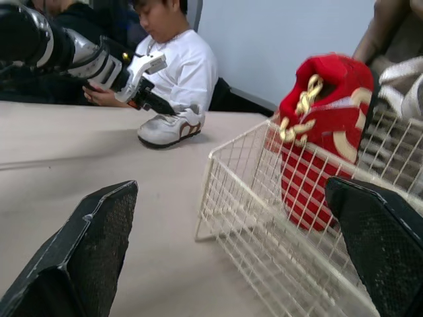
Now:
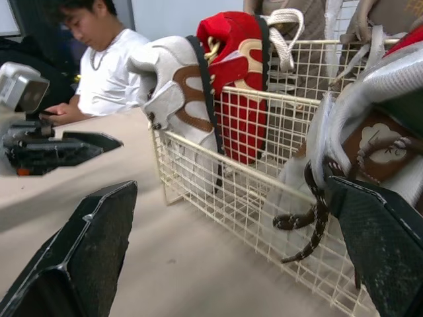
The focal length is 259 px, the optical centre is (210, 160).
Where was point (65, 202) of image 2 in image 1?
hidden
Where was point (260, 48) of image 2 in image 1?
[367, 104]
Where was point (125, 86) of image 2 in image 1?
[174, 84]
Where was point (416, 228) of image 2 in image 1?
on the gripper
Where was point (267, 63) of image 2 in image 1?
[369, 123]
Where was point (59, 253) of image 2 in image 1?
on the gripper
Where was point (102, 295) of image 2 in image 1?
on the gripper
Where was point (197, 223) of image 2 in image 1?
[227, 278]
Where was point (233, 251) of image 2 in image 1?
out of view
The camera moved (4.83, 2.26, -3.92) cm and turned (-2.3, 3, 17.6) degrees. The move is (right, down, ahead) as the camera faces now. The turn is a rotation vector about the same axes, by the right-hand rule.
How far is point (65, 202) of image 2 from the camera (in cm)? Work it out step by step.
Match in image 1: hidden, so can't triangulate
Depth ~ 32.2 cm
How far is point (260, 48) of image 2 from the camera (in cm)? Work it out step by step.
Match in image 1: (367, 104)
Lens distortion: small
Corrected for the turn = (367, 104) rotated by (2.3, -3, -17.6) degrees = (326, 53)
Disparity in x = 326 - 260 = 66 px
Pixels from centre = 326 - 210 = 116 px
Depth = (focal length * move right - pixels from centre * move ahead) / disparity = (259 * 4.83 - 116 * (-3.92)) / 66 = (1250.97 - (-454.72)) / 66 = 1705.69 / 66 = 25.8 cm
